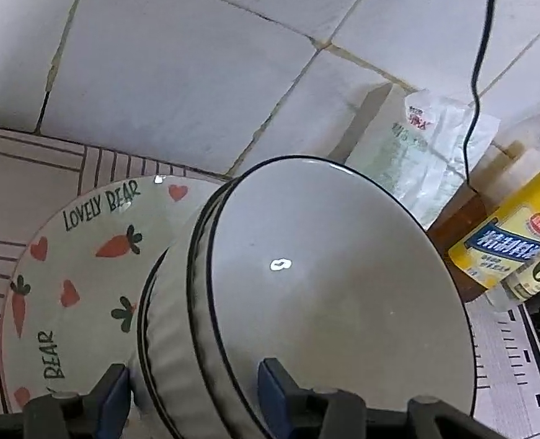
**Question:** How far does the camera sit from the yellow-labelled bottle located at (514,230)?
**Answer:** 37.5cm

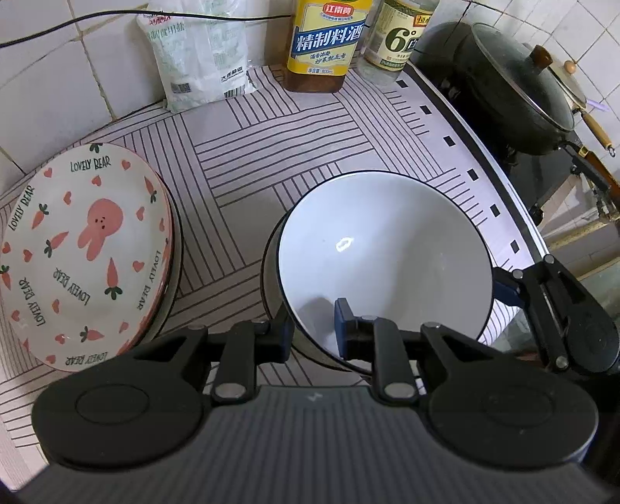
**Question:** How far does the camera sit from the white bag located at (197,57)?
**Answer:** 21.4cm

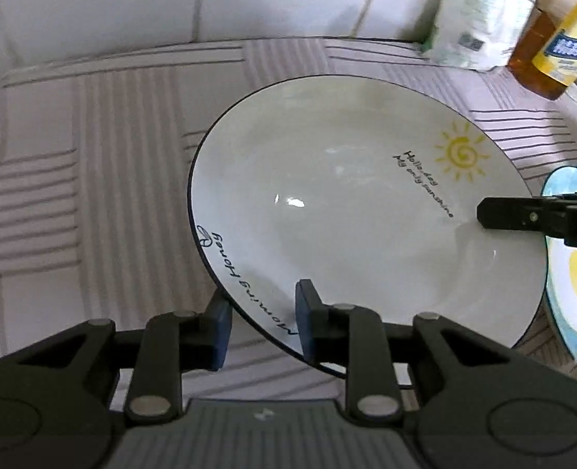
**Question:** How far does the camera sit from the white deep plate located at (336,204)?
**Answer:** 18.6cm

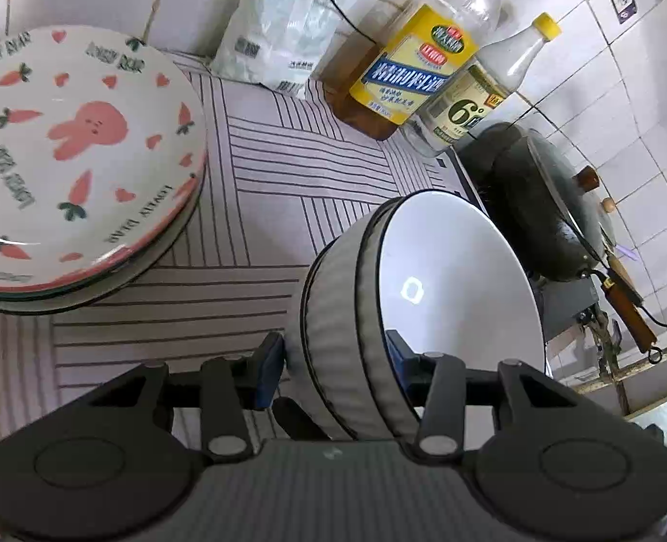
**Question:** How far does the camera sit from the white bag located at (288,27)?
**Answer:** 24.7cm

